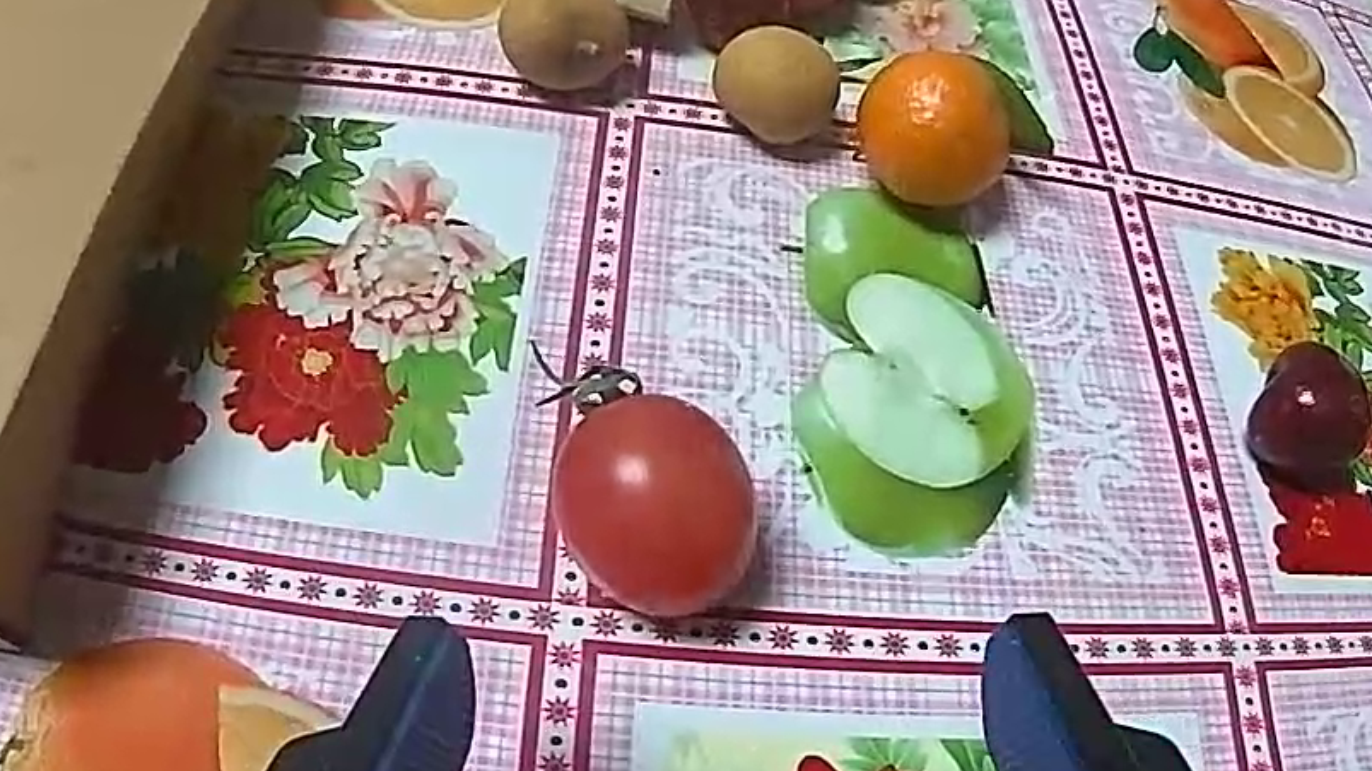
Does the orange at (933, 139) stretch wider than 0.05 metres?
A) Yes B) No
B)

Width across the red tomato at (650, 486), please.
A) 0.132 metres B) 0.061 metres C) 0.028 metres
C)

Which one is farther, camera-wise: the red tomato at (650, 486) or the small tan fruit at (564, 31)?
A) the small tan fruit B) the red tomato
A)

